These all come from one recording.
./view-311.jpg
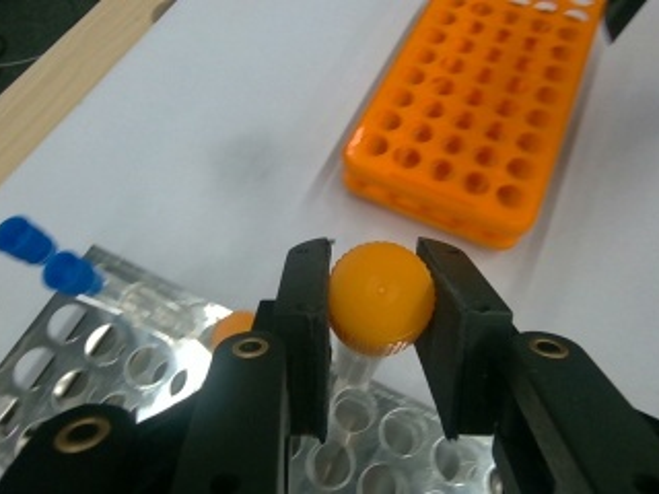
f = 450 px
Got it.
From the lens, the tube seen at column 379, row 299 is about 8.6 cm away.
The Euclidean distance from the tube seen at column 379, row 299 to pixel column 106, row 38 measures 47.5 cm.
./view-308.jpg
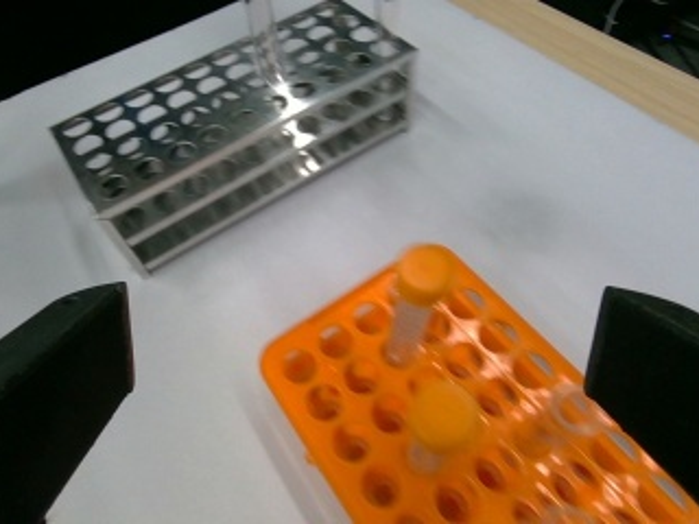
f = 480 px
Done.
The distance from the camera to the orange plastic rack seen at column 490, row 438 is 21.7 cm.
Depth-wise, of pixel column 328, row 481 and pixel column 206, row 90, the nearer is pixel column 328, row 481.
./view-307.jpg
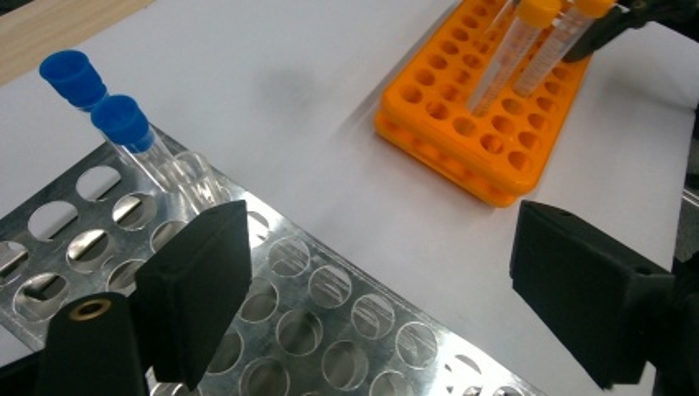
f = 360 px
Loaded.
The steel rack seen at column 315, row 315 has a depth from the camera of 15.6 cm.
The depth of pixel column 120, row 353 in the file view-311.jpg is 20.7 cm.
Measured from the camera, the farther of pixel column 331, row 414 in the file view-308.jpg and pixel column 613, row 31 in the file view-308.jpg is pixel column 613, row 31 in the file view-308.jpg.
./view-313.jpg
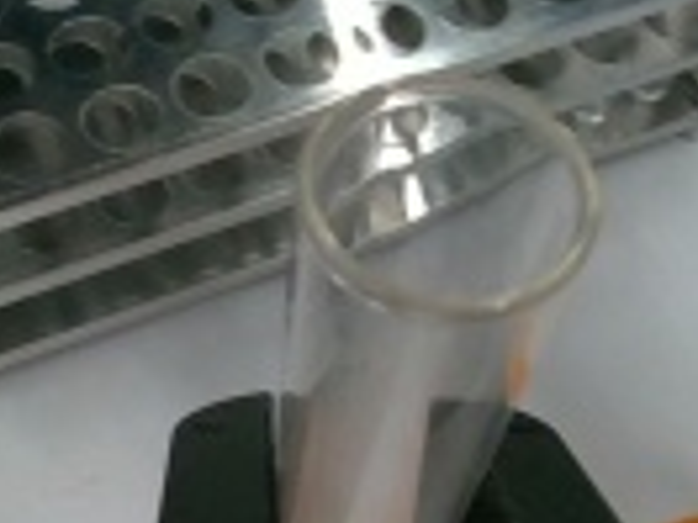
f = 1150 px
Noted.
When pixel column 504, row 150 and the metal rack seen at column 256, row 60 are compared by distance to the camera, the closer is pixel column 504, row 150.
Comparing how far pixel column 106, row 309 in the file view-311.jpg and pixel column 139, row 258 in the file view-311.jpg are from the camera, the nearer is pixel column 106, row 309 in the file view-311.jpg.
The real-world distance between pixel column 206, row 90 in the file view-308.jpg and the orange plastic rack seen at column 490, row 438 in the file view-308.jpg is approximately 28.2 cm.
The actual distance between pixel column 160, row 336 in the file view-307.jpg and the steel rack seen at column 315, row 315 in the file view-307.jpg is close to 9.7 cm.
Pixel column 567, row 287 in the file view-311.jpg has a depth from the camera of 29.4 cm.
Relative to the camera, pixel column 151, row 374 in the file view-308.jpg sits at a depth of 28.8 cm.
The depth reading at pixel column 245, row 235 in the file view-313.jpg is 32.6 cm.
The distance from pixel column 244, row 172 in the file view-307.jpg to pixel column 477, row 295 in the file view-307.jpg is 18.9 cm.
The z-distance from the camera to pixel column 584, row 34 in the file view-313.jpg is 30.2 cm.
